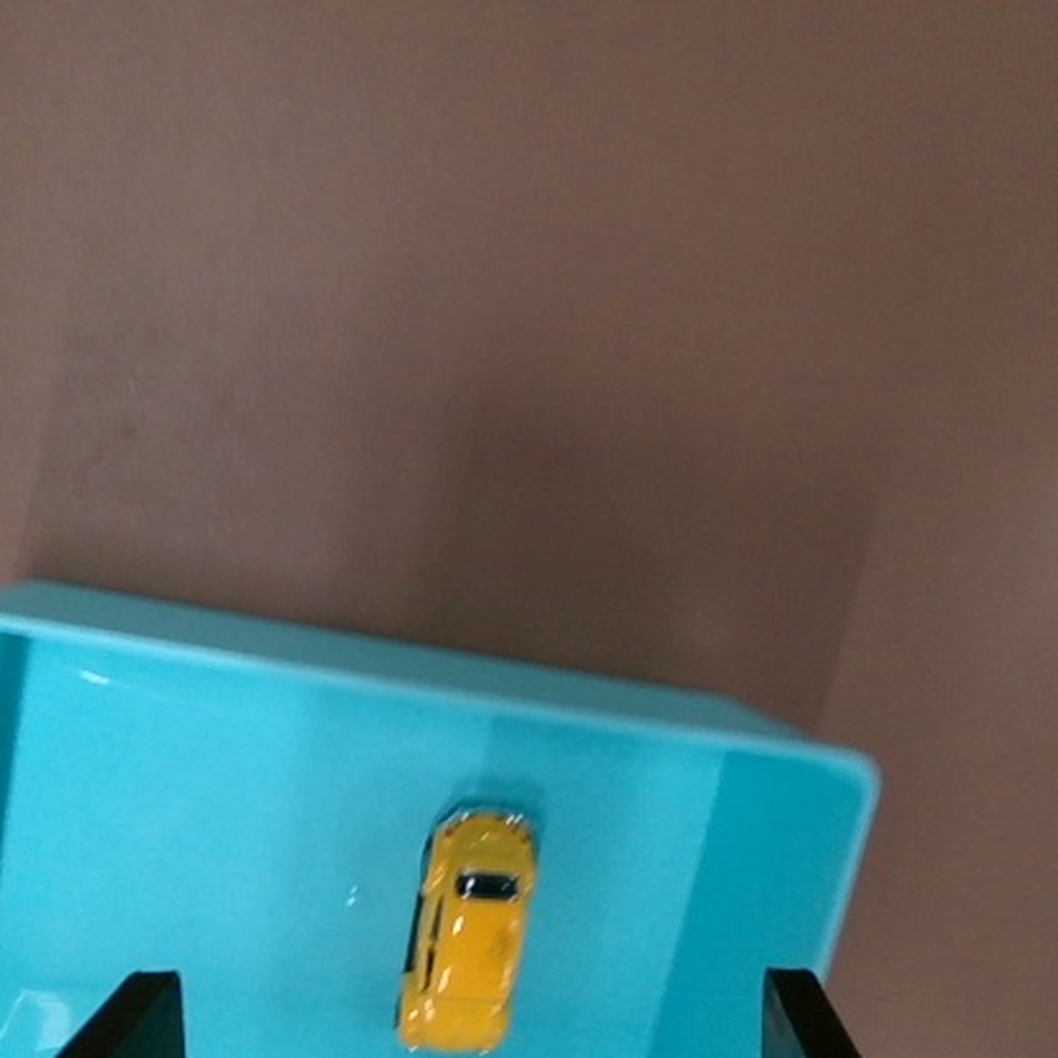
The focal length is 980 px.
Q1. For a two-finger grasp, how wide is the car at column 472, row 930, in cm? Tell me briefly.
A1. The breadth of the car at column 472, row 930 is about 4.5cm.

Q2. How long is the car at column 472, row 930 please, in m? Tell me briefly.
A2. The true length of the car at column 472, row 930, not its pixel size, is 0.099m.

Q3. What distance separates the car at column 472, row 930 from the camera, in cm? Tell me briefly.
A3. In this image, the depth of the car at column 472, row 930 is roughly 38.8cm.

